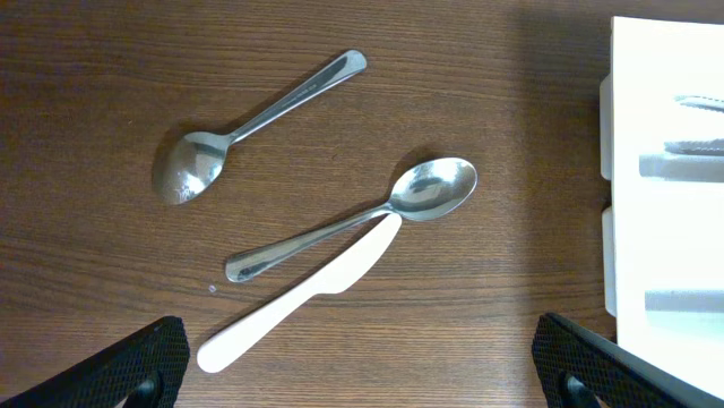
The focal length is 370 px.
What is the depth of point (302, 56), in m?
0.289
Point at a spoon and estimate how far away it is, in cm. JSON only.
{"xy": [433, 187], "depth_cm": 27.8}
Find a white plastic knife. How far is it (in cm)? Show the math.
Position in the image: (333, 279)
Opposite edges: (200, 367), (396, 231)
Size in pixels = √((396 − 200)² + (367 − 231)²) = 239 px
Real size ≈ 17.2 cm
Depth = focal length × real size ÷ size in pixels = 370 × 17.2 ÷ 239 = 26.6 cm
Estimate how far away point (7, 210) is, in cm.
26.8
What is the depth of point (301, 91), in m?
0.284
